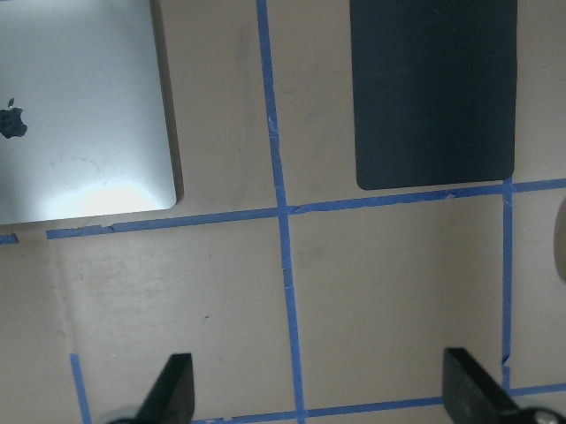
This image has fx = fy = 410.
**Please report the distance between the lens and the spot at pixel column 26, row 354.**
Estimated at 45.4 centimeters.

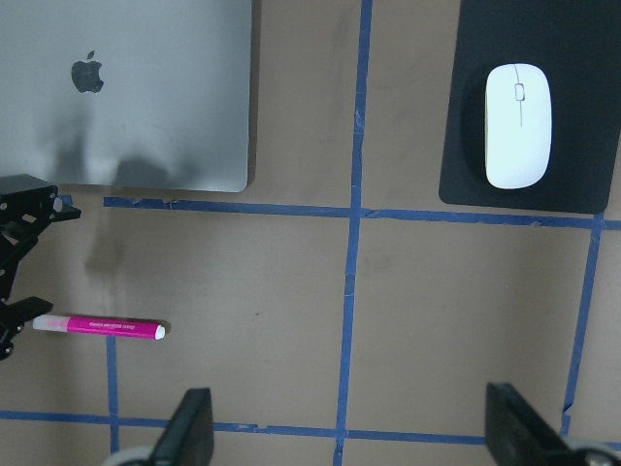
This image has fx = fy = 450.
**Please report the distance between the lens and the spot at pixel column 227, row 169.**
Estimated at 43.2 centimeters.

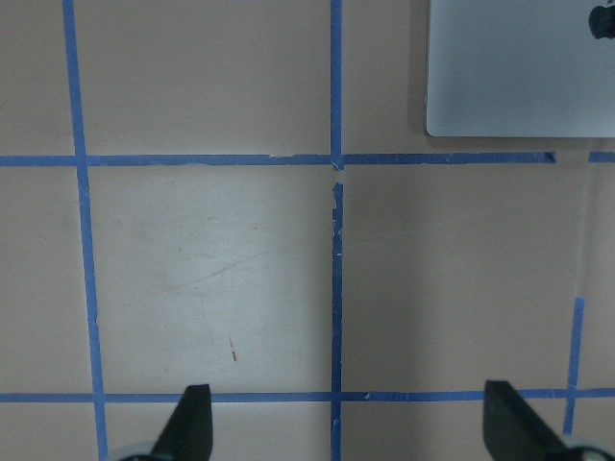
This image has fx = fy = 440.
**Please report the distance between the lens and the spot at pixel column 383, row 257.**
Estimated at 43.3 centimeters.

